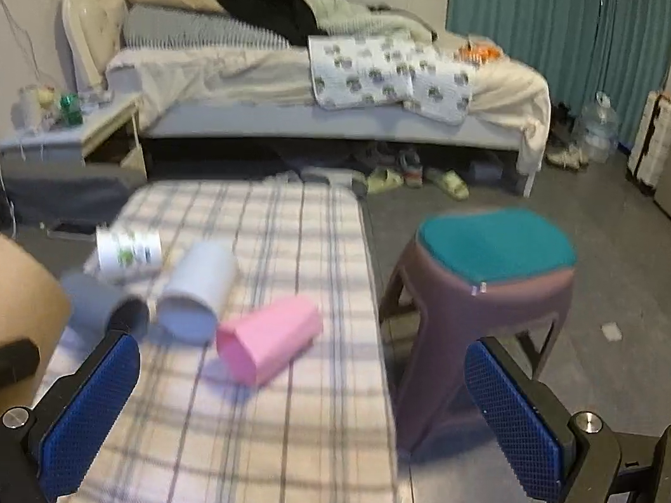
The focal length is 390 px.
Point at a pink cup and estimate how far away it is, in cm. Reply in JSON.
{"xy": [269, 338], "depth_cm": 34.1}
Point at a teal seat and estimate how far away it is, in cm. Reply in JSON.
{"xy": [494, 266], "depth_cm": 57.9}
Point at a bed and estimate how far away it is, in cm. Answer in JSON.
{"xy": [304, 82], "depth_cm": 148.8}
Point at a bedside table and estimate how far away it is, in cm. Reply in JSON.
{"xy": [70, 139], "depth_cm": 102.4}
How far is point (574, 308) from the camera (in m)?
1.096
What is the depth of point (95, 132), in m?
1.110
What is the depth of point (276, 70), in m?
1.469
